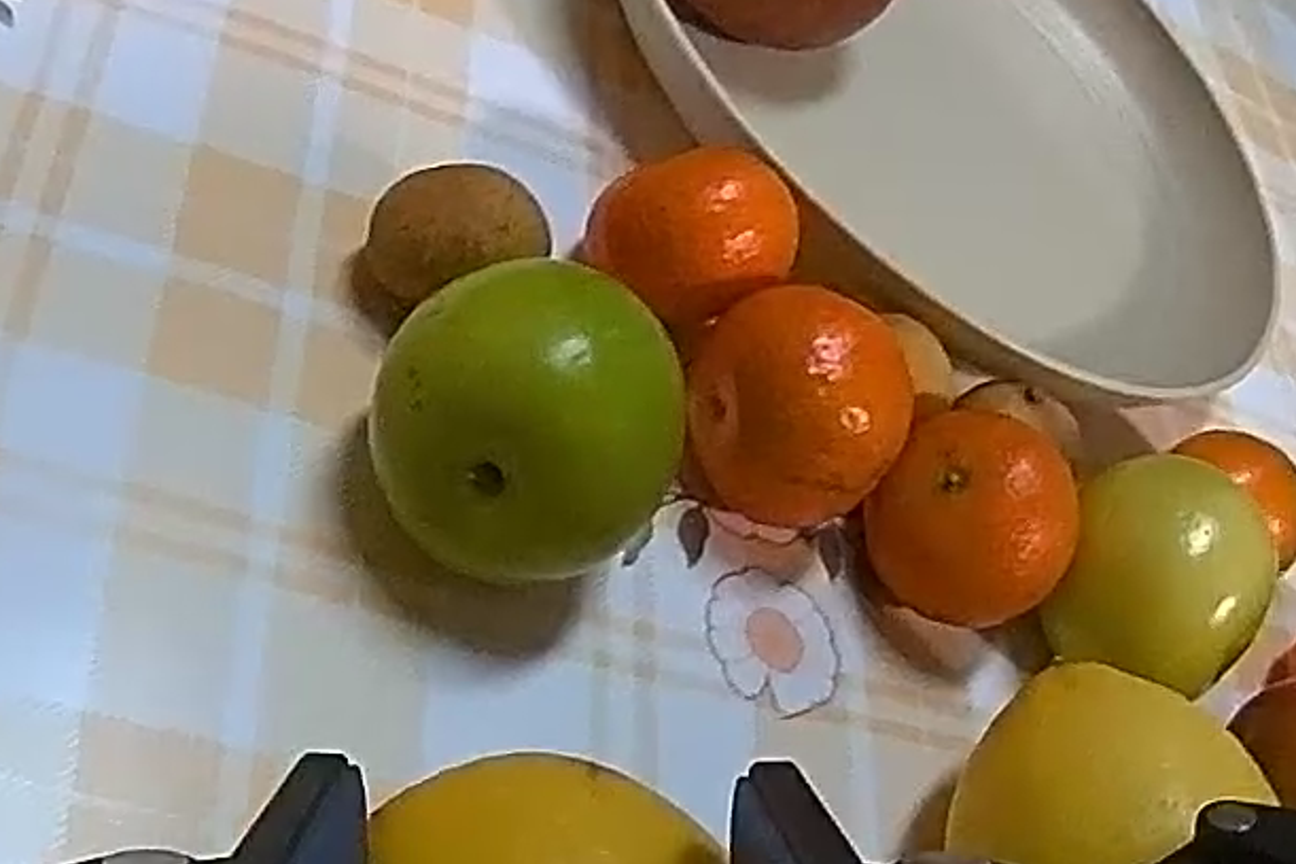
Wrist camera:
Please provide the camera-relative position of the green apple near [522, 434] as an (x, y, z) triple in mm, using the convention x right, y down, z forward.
[-2, 1, 212]
